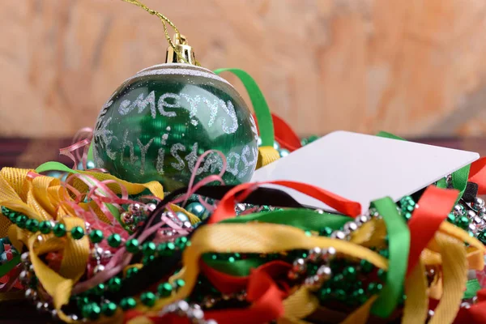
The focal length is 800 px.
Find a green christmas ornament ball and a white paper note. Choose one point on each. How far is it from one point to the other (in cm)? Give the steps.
Green christmas ornament ball: at (176, 128), depth ≈ 32.3 cm
White paper note: at (364, 167), depth ≈ 35.9 cm
Offset in the image plane ≈ 8.2 cm
Depth offset = 35.9 − 32.3 = 3.6 cm
Straight-line distance = √(offset in the image plane² + depth offset²) = √(8.2² + 3.6²) = 9.0 cm
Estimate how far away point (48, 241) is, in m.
0.284
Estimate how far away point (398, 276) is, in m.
0.251
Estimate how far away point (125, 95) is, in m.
0.336
